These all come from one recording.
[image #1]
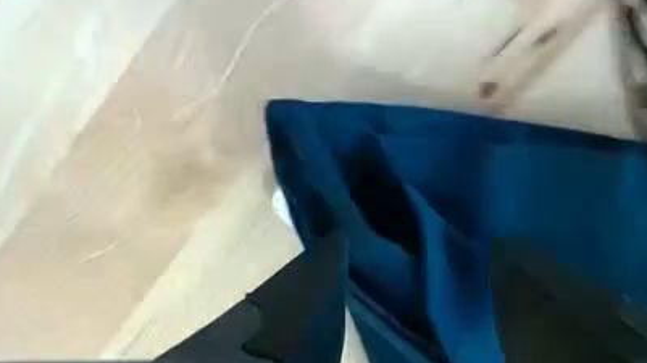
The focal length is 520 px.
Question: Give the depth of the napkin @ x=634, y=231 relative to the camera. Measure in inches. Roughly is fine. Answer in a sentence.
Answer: The distance from the camera to the napkin @ x=634, y=231 is 6 inches.

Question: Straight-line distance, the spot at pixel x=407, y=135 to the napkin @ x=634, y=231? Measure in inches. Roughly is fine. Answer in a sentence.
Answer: The napkin @ x=634, y=231 lies at a distance from the spot at pixel x=407, y=135 of about 3 inches.

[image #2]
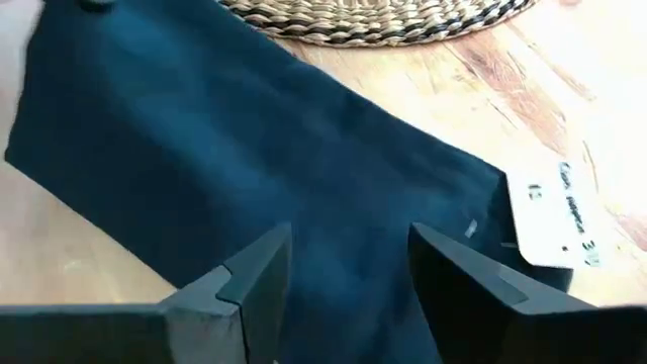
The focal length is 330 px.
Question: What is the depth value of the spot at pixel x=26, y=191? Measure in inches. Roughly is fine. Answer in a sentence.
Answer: The spot at pixel x=26, y=191 lies at roughly 6 inches from the camera.

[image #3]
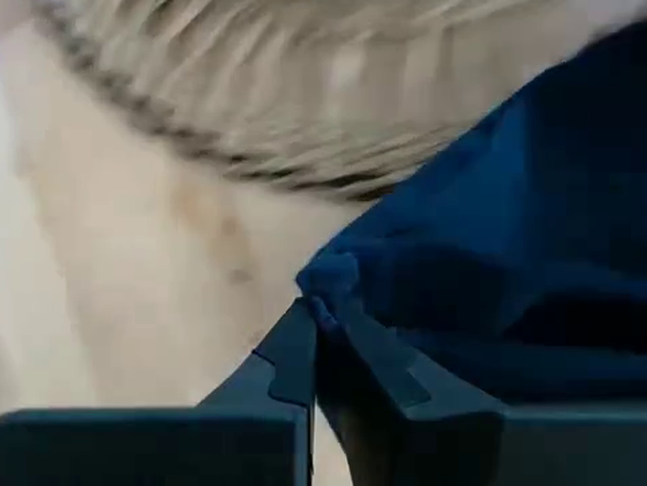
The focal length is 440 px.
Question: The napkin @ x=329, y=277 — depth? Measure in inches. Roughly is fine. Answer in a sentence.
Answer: The napkin @ x=329, y=277 lies at roughly 4 inches from the camera.

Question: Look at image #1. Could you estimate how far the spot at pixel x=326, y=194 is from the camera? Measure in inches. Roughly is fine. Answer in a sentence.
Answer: From the lens, the spot at pixel x=326, y=194 is about 6 inches away.

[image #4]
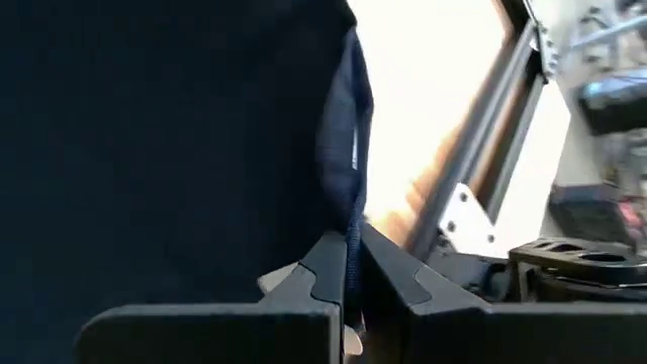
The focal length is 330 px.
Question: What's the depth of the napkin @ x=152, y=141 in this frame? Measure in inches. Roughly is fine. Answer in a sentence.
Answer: The napkin @ x=152, y=141 sits 6 inches from the camera.

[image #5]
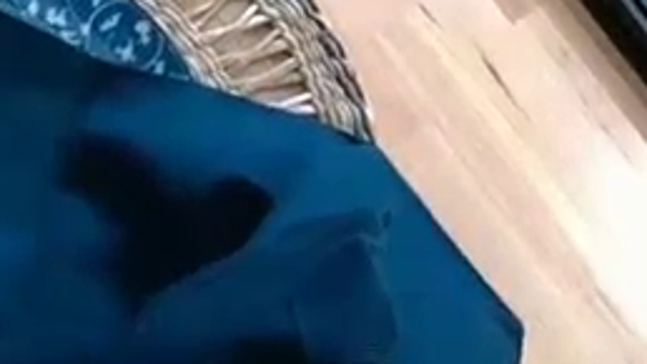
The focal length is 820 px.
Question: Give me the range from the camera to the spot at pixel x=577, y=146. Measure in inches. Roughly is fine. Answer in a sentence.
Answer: From the lens, the spot at pixel x=577, y=146 is about 18 inches away.

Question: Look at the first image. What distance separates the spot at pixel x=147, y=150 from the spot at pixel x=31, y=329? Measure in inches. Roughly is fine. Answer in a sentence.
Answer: The spot at pixel x=147, y=150 and the spot at pixel x=31, y=329 sit about 3 inches from each other.

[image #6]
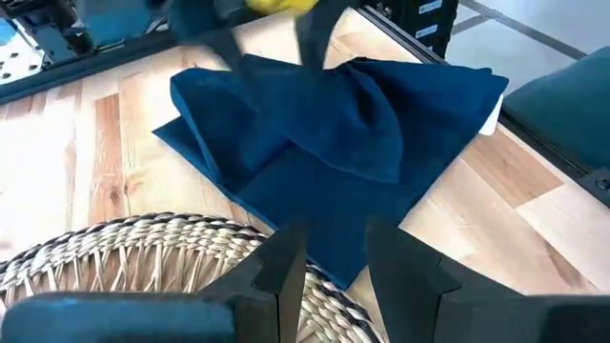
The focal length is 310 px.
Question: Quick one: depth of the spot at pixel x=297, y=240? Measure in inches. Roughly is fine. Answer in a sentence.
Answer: The distance between the lens and the spot at pixel x=297, y=240 is 3 inches.

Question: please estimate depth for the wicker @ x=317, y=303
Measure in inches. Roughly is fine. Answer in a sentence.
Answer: The wicker @ x=317, y=303 has a depth from the camera of 7 inches.

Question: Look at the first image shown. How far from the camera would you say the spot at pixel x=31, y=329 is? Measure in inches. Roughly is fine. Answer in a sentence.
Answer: Relative to the camera, the spot at pixel x=31, y=329 sits at a depth of 7 inches.

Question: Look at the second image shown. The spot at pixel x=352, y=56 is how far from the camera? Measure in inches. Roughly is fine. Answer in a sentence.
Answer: From where the picture was taken, the spot at pixel x=352, y=56 is about 8 inches away.

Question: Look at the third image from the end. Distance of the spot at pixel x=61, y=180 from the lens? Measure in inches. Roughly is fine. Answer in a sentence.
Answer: Looking through the camera, the spot at pixel x=61, y=180 is about 6 inches away.

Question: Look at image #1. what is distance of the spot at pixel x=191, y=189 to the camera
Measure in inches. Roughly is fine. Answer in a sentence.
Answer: The image puts the spot at pixel x=191, y=189 at a depth of 6 inches.

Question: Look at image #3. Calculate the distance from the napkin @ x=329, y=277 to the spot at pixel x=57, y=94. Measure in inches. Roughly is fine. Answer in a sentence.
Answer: Between the napkin @ x=329, y=277 and the spot at pixel x=57, y=94, the distance is 7 inches.

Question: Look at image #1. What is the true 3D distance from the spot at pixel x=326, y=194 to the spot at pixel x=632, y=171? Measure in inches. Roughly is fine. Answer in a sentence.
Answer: The estimated distance from the spot at pixel x=632, y=171 to the spot at pixel x=326, y=194 is 3 inches.

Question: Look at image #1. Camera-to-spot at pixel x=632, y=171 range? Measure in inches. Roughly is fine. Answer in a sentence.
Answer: The distance from the camera to the spot at pixel x=632, y=171 is 6 inches.

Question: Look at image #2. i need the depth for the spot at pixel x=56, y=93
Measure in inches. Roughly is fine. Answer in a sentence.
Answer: Looking through the camera, the spot at pixel x=56, y=93 is about 6 inches away.

